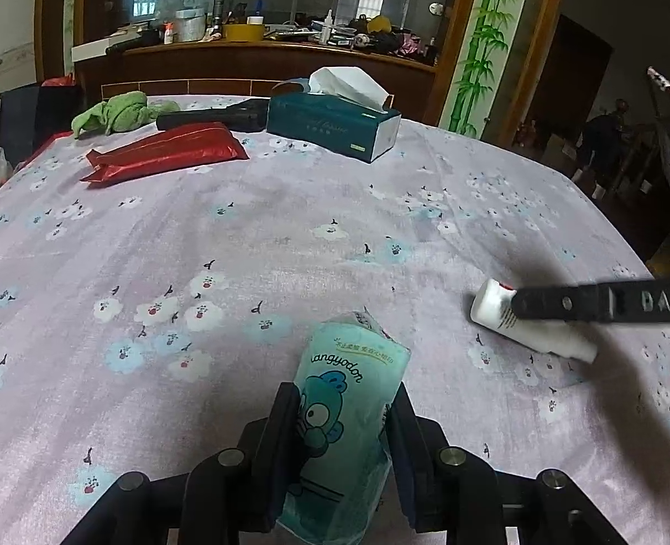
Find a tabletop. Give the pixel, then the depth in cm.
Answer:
(289, 224), 25.8 cm

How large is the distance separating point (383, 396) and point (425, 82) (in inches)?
38.93

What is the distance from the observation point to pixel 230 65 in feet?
2.62

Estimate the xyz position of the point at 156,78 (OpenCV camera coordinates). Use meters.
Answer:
(-0.547, -0.612, 0.821)

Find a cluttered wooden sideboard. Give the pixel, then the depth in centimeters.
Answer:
(256, 55), 78.2 centimeters

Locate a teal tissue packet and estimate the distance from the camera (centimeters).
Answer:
(345,423), 9.6 centimeters

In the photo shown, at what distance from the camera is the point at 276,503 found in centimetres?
6.8

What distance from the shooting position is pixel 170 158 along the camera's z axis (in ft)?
0.98

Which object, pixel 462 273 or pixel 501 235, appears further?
pixel 501 235

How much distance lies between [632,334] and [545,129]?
459.6 cm

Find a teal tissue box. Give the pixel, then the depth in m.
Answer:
(334, 122), 0.365 m

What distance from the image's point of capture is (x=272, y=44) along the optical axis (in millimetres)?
762

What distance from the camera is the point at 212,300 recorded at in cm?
19.0

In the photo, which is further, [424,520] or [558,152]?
[558,152]

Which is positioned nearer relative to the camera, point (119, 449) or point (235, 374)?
point (119, 449)

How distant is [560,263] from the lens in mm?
293

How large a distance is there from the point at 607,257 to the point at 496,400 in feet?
1.08

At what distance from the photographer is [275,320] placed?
0.611 feet

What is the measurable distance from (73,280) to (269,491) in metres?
0.20

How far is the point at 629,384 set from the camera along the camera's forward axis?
0.601 feet

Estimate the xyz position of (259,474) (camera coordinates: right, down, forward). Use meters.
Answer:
(-0.019, 0.049, 0.071)
